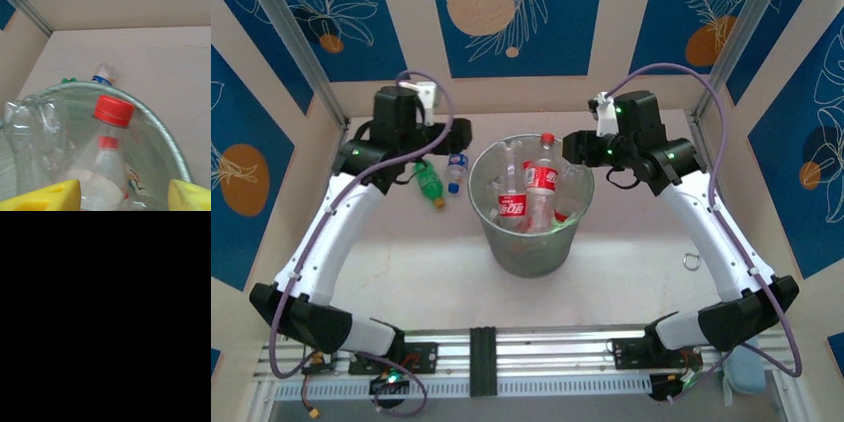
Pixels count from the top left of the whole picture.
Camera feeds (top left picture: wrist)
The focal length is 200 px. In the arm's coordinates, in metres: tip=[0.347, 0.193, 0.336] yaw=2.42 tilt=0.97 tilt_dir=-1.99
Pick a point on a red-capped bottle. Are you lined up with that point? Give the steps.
Red-capped bottle: at (113, 111)
Where the gripper would land if it went straight down: (191, 205)
Error right in the image: about -0.018 m
Error up in the image: about 0.057 m
Image right, in the arm's axes = (cos(yaw), sin(yaw)) = (cos(2.42), sin(2.42)) = (-0.751, 0.661)
Image up, in the arm's axes = (-sin(yaw), cos(yaw)) = (-0.661, -0.751)
Move = error right * image right + error up * image up = -0.018 * (-0.751, 0.661) + 0.057 * (-0.661, -0.751) = (-0.024, -0.055) m
Target = tip + move = (0.347, 0.193) + (-0.024, -0.055) = (0.323, 0.138) m
Distance to move = sqrt((-0.024)^2 + (-0.055)^2) = 0.060 m
Lined up (within 0.02 m)? 0.060 >= 0.02, so no
